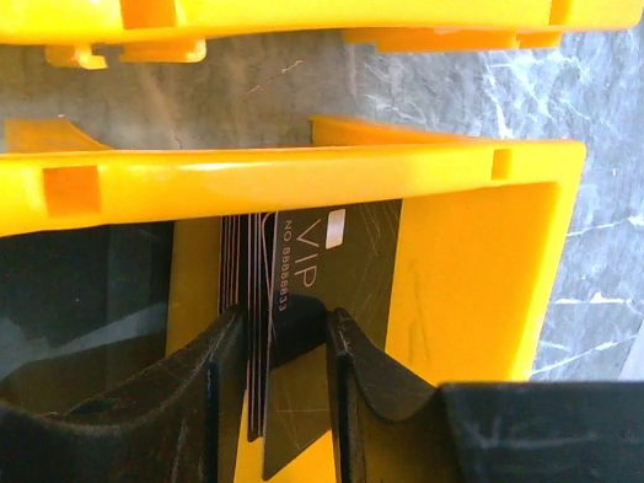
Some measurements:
- How far is the surface at column 375, row 382 from me, looking through this camera in inches? A rough figure will do. Number only.
= 3
- Okay, the surface at column 384, row 19 versus the surface at column 259, row 425: which one's closer to the camera?
= surface at column 384, row 19
- How far off is the surface at column 132, row 210 from whoever took this picture in inches? A rough figure will do. Number only.
= 3
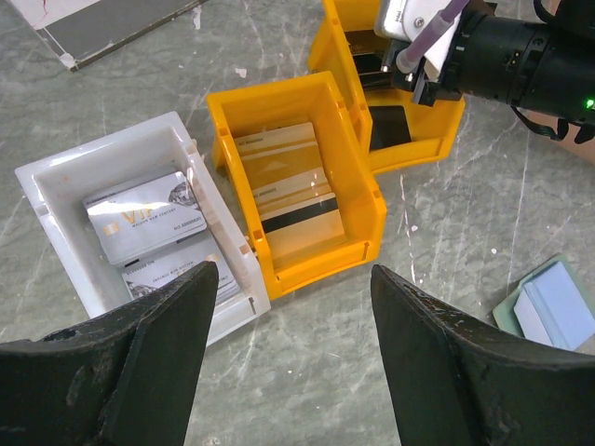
- How far is the surface at column 336, row 121 from me, looking through this camera in inches? A rough figure will do. Number only.
= 13
- Okay, the surface at column 482, row 237 versus the surface at column 352, row 351: which one's closer to the camera?
= surface at column 352, row 351
- How far off is the surface at column 250, row 152 from whoever took this picture in inches? A rough figure will do. Number only.
= 14
